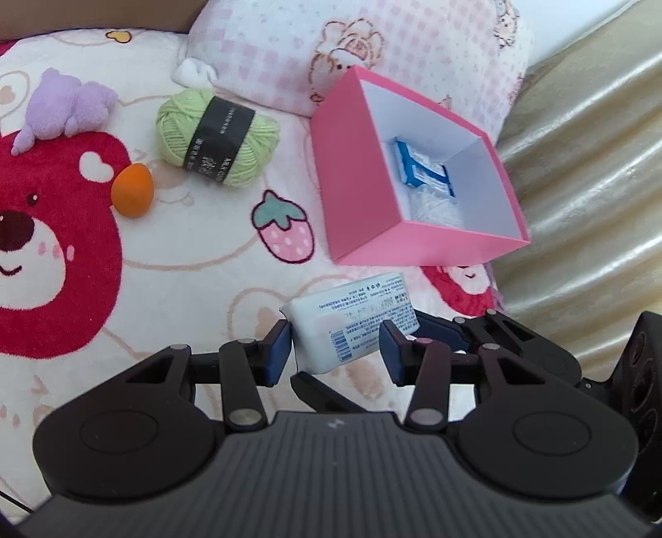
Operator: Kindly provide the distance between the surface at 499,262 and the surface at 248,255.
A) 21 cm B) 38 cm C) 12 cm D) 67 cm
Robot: D
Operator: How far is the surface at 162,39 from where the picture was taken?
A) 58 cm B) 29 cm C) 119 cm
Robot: B
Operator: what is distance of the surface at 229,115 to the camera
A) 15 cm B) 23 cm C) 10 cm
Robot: B
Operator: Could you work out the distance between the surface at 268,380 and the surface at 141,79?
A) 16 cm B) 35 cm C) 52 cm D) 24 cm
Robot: B
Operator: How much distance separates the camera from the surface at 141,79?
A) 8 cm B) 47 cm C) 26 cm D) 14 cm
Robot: C
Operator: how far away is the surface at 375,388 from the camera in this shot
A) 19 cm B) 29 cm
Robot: B
